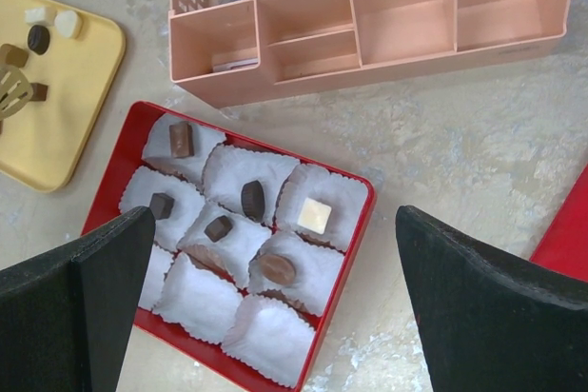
left/right shift for the brown rectangular chocolate @ x=182, y=140 (centimeters): 10 to the left
sideways offset of the red box @ x=145, y=112 from fingertips (centimeters): 13 to the left
the brown rectangular chocolate @ x=182, y=140 ahead of fingertips along the gripper's axis (centimeters): 21
